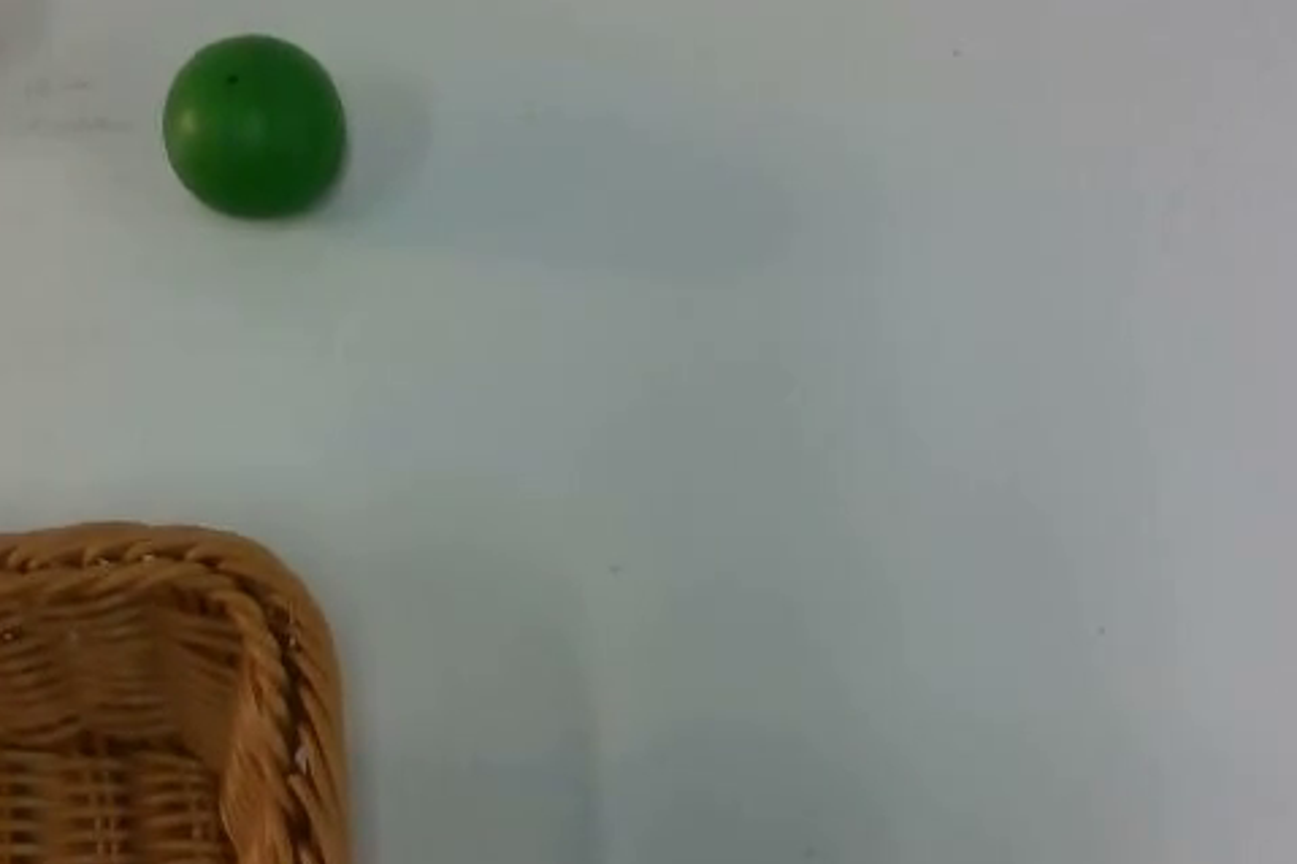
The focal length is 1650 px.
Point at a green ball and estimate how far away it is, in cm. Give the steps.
Position in the image: (253, 106)
Opposite edges: (163, 127), (345, 127)
Size in pixels = 345 − 163 = 182 px
Actual size ≈ 4.4 cm
Depth = focal length × actual size ÷ size in pixels = 1650 × 4.4 ÷ 182 = 39.9 cm
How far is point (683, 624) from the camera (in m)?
0.388
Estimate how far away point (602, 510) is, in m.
0.399
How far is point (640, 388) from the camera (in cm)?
40.9
